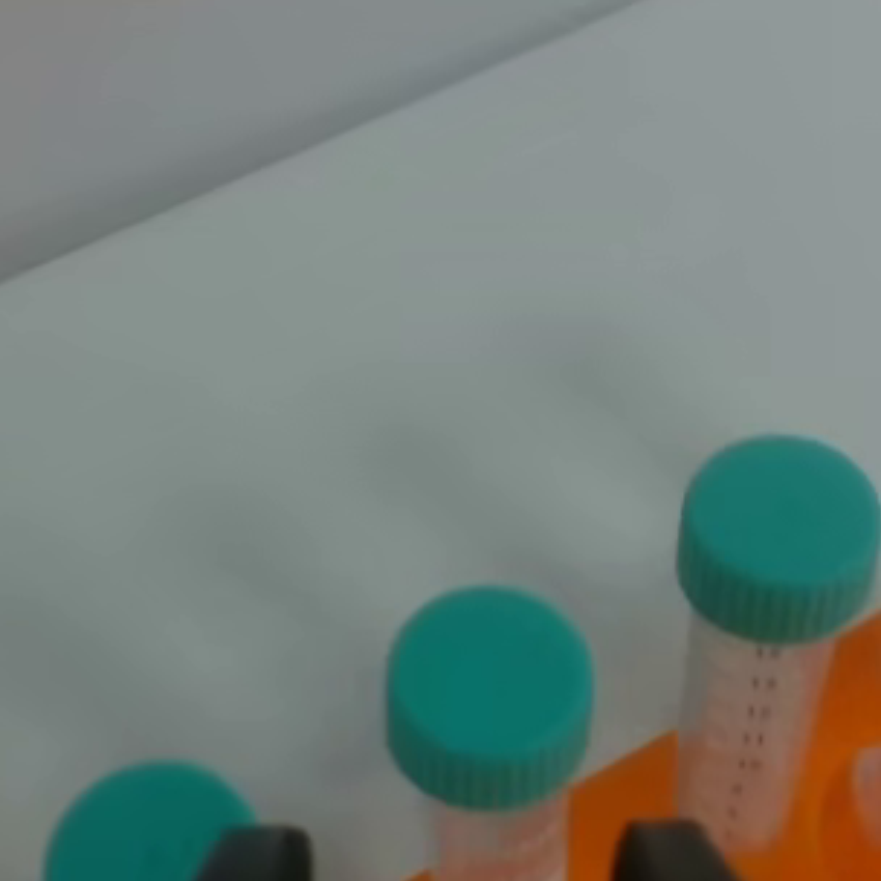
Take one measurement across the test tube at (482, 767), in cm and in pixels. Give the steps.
Real size ~ 1.7 cm
Edges: (393, 757), (569, 778)
Size in the image = sqrt((569 - 393)**2 + (778 - 757)**2) = 177 px
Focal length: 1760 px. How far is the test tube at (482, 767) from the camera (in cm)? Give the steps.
Distance from the camera = focal length * real size / size in the image = 1760 * 1.7 / 177 = 16.9 cm
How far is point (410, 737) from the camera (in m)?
0.17
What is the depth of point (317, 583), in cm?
34.1
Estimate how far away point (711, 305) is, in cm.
38.2
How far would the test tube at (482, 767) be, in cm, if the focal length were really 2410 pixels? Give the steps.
Distance from the camera = focal length * real size / size in the image = 2410 * 1.7 / 177 = 23.1 cm
